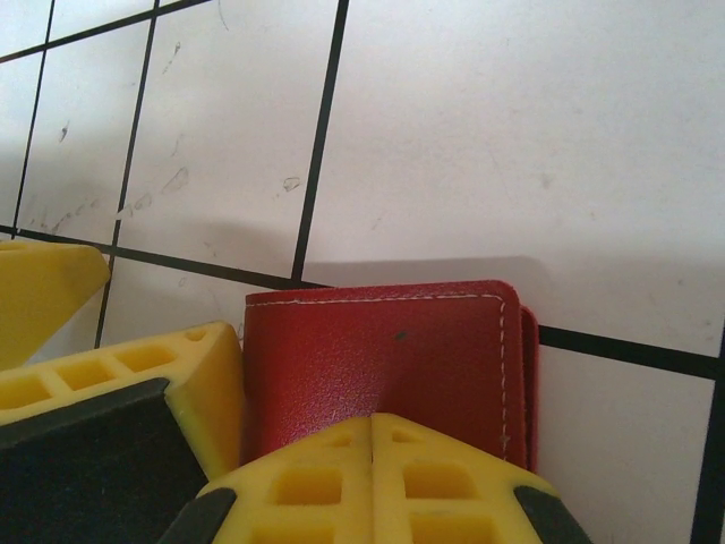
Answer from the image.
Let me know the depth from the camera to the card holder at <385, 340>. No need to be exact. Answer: around 10 centimetres
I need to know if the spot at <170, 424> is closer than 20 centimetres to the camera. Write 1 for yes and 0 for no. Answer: 1
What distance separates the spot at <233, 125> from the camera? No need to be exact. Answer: around 15 centimetres
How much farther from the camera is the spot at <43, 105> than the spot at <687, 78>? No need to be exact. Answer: around 15 centimetres
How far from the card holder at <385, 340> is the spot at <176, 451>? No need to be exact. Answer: around 5 centimetres
